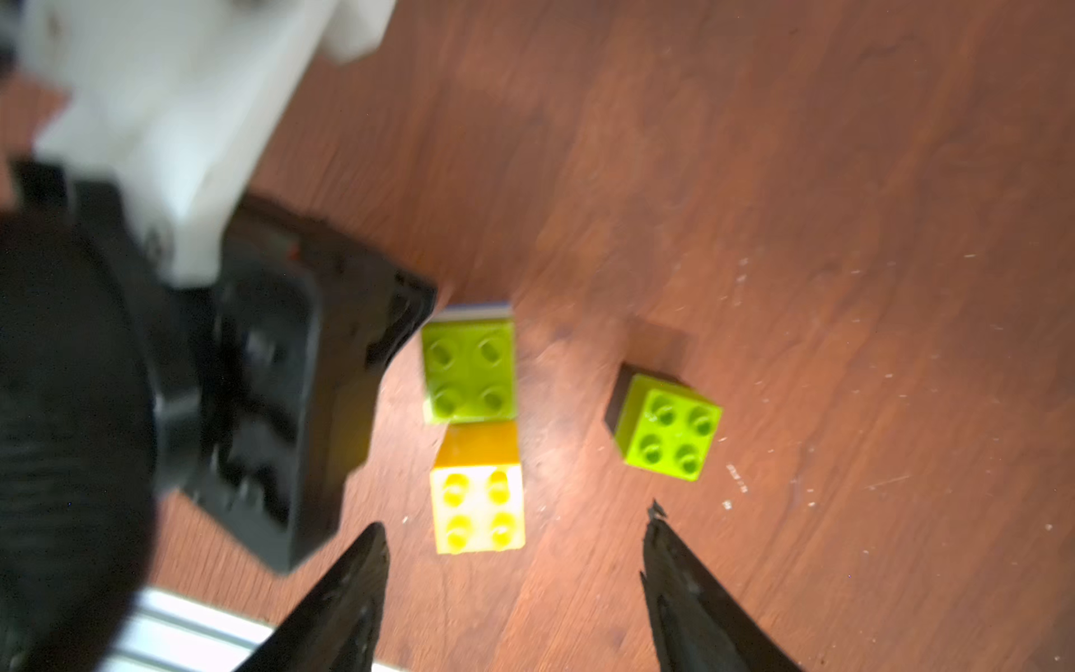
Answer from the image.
Q1. For a two-finger grasp, how wide is the lime green brick at column 468, row 351 in m?
A1. 0.031

Q2. Tell me how far it is between the yellow brick at column 476, row 477 and the lime green brick at column 468, row 351. Measure in m.
A2. 0.040

Q3. Tell me how far into the scene the yellow brick at column 476, row 477 sits, measured from the camera. Measure in m.
A3. 0.129

Q4. What's the camera's distance to the lime green brick at column 468, row 351 in m?
A4. 0.128

